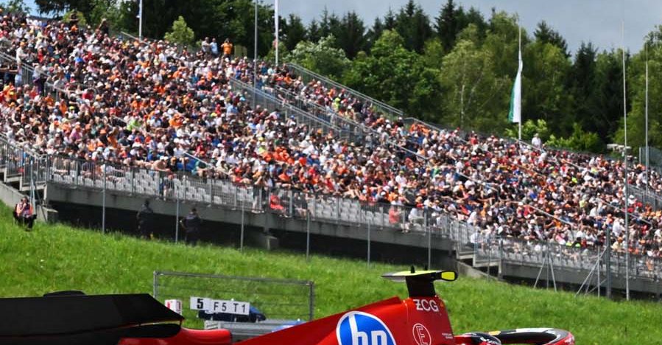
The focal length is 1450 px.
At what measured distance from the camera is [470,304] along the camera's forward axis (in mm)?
35177

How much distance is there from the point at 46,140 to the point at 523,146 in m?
21.6

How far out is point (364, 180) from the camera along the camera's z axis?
4140 centimetres

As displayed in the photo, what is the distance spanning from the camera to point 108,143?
3740cm

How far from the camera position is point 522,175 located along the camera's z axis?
47.6 m

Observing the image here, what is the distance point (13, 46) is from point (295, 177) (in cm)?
1039

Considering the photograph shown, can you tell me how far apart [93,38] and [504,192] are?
46.8 ft

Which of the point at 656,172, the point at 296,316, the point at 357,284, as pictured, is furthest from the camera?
the point at 656,172

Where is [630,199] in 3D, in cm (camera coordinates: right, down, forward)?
(1034, 92, 4955)

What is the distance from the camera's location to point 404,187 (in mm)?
42292

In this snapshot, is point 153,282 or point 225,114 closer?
point 153,282

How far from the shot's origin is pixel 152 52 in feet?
158

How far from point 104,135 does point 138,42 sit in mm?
12046

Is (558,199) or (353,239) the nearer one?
(353,239)

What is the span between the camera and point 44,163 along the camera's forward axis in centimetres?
3518

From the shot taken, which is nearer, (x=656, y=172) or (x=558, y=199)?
(x=558, y=199)

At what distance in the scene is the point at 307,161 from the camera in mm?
41390

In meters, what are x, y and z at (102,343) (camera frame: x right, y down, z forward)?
(-0.91, 0.69, 5.87)

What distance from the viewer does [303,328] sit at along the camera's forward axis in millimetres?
7108

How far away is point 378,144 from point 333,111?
14.8 feet

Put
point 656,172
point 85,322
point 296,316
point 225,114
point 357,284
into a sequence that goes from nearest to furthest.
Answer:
point 85,322 < point 296,316 < point 357,284 < point 225,114 < point 656,172

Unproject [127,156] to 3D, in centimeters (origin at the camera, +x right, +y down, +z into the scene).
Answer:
(-514, -40, 3704)

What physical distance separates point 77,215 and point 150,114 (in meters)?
6.21
